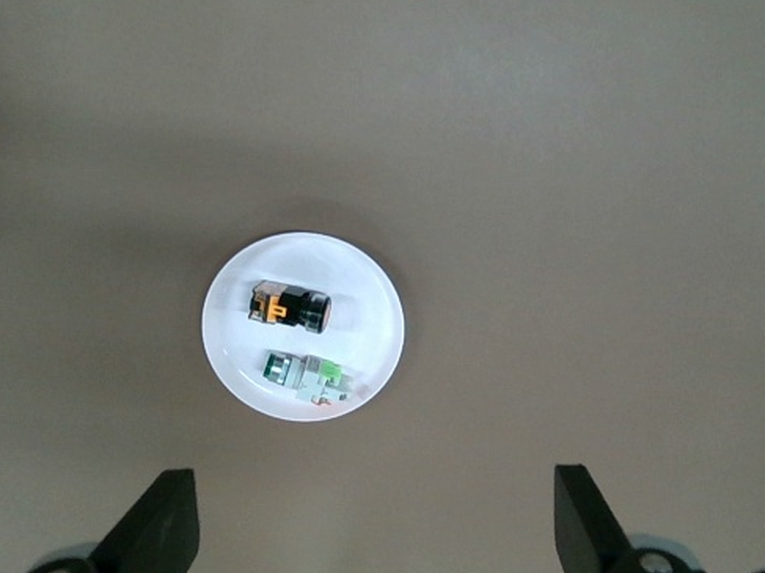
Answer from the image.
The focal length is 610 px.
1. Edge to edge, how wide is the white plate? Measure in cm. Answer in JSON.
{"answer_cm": 18.4}
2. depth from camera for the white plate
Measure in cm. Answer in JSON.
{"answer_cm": 56.3}
